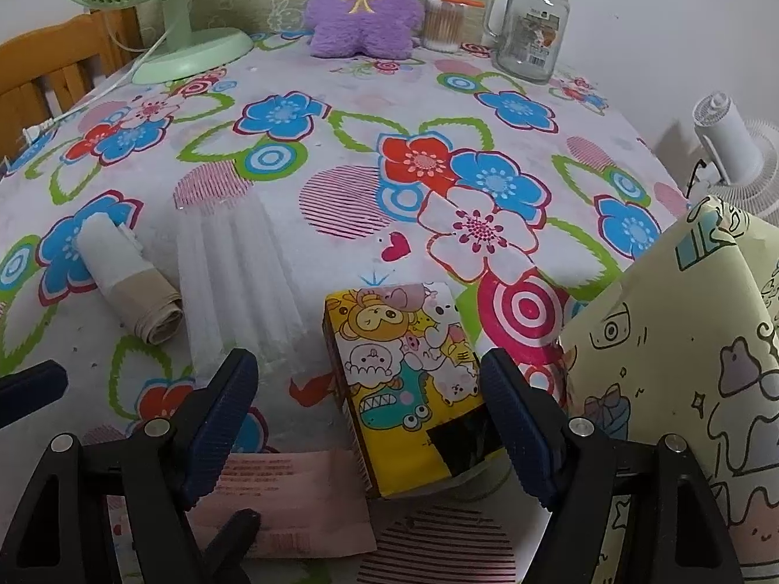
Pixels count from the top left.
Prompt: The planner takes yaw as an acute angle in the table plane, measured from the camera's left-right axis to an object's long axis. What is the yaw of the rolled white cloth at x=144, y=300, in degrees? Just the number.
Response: 35

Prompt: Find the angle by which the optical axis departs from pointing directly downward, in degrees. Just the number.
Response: 35

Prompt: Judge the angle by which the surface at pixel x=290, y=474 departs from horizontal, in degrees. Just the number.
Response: 10

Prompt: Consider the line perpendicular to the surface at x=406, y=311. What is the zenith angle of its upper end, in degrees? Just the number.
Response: 4

